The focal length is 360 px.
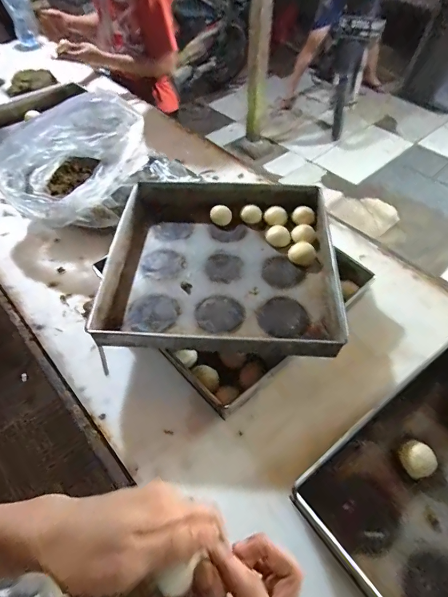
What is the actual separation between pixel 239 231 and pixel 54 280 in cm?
41.4

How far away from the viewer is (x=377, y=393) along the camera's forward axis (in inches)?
23.42

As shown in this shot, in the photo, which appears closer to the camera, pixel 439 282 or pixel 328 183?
pixel 439 282

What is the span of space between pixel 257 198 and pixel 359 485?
59.8 centimetres

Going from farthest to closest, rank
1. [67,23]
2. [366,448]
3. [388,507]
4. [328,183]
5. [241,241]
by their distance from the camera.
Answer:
[328,183] → [67,23] → [241,241] → [366,448] → [388,507]

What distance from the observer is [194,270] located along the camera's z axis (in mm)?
724

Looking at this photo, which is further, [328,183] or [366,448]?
[328,183]

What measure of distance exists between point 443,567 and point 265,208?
0.691 meters

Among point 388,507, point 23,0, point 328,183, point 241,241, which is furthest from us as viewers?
point 328,183

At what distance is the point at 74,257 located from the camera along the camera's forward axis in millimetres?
838

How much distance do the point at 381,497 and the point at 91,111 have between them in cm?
97.8

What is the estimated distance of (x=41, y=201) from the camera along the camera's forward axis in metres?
0.789

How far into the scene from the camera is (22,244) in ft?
2.806

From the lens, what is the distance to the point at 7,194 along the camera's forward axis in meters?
0.802

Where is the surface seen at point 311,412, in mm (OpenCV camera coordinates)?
(145, 190, 599)

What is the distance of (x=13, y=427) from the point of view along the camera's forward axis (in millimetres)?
1601

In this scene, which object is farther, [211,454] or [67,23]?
[67,23]

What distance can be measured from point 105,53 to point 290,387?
134.7cm

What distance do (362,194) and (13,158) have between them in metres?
2.167

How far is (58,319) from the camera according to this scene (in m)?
0.733

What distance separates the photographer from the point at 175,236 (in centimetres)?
78.0

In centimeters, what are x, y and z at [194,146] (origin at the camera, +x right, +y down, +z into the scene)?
(-10.8, -56.5, 134.2)

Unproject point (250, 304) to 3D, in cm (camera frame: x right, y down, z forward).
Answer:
(5.0, 1.1, 67.7)
